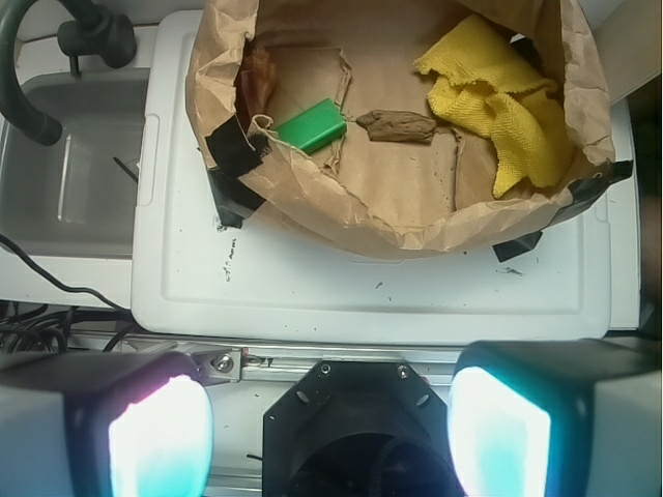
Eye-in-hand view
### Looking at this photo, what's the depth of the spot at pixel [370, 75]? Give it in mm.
294 mm

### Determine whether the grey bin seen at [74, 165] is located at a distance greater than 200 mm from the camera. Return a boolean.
True

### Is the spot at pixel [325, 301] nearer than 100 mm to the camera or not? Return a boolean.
False

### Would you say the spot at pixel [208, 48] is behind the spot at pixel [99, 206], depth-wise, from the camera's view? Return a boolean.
False

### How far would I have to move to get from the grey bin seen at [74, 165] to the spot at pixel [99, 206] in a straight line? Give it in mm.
50 mm

